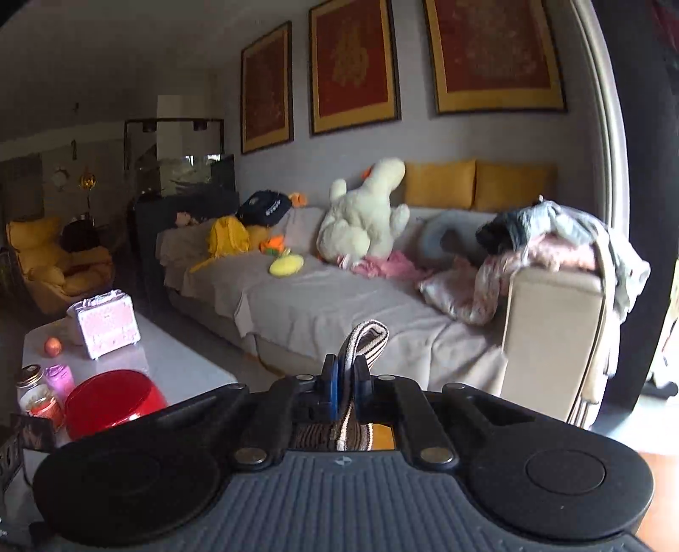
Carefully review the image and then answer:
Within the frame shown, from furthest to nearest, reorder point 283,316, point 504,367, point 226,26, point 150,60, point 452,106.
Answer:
1. point 150,60
2. point 226,26
3. point 452,106
4. point 283,316
5. point 504,367

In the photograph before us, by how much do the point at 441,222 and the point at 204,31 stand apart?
2843mm

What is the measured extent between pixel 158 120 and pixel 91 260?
4.460ft

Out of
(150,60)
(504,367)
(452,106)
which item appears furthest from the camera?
(150,60)

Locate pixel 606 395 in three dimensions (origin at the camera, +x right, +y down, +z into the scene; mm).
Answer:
(1087, 444, 915)

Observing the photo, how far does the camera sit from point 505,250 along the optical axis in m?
0.715

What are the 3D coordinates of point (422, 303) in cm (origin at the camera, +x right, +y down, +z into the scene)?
(25.7, 4.9, 100.9)

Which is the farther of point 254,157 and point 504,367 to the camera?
point 254,157

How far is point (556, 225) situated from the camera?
23.63 inches

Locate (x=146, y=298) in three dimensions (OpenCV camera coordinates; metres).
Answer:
(-1.547, 0.078, 2.157)

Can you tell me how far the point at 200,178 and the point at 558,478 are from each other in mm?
3073

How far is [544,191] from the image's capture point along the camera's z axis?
1.141 meters

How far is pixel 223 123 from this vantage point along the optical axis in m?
2.650

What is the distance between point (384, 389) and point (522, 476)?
0.182 ft

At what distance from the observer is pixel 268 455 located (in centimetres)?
5.5

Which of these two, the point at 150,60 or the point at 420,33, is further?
the point at 150,60

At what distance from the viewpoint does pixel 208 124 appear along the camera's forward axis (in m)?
2.571

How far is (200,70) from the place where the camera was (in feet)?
8.515

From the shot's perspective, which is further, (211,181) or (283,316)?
(211,181)

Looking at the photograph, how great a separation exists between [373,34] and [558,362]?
1.972 metres

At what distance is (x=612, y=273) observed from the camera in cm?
56.6

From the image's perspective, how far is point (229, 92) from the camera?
2.500 metres

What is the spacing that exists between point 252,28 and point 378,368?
2899 millimetres
